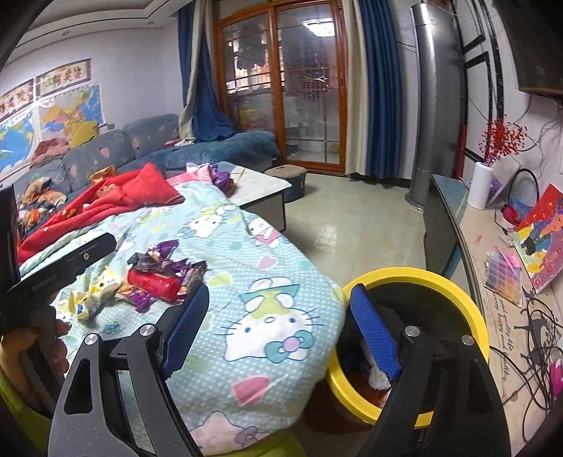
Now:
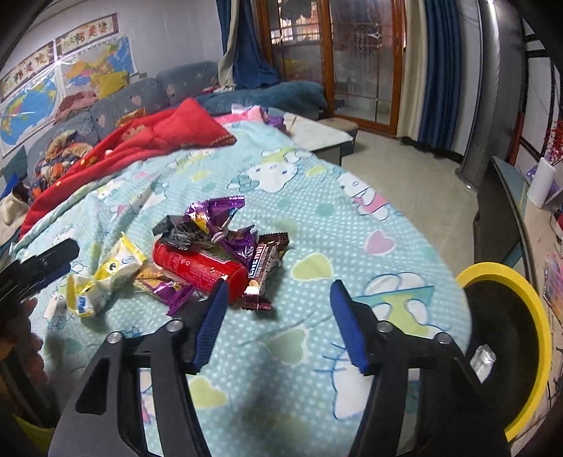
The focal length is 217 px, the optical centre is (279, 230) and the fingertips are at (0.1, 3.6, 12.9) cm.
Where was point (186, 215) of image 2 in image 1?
[146, 253]
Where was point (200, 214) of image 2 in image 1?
[155, 251]
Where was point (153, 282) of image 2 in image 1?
[128, 292]
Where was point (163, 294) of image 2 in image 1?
[133, 298]
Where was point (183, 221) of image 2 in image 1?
[145, 256]
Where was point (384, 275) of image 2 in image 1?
[260, 279]
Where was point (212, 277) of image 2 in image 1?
[160, 286]
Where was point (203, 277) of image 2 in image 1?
[156, 286]
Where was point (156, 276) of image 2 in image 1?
[129, 288]
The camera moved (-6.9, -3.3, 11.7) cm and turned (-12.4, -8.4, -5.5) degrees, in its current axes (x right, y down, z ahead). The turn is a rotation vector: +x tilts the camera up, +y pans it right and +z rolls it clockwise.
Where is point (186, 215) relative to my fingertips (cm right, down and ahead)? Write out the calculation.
Same point in image 1: (146, 253)
Lens distortion: too large to triangulate
Depth ≈ 19.0 cm
Right of the camera ≈ -8.8 cm
Down from the camera ≈ -1.5 cm
Offset = (right, down, depth) - fingertips = (-8.8, -1.5, 19.0) - (0.1, 3.6, 12.9) = (-8.9, -5.1, 6.1) cm
Between the fingers? no
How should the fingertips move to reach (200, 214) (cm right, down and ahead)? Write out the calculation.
Same point in image 1: (155, 251)
Lens distortion: too large to triangulate
Depth ≈ 18.5 cm
Right of the camera ≈ -7.1 cm
Down from the camera ≈ -1.5 cm
Offset = (right, down, depth) - fingertips = (-7.1, -1.5, 18.5) - (0.1, 3.6, 12.9) = (-7.2, -5.1, 5.6) cm
Between the fingers? no
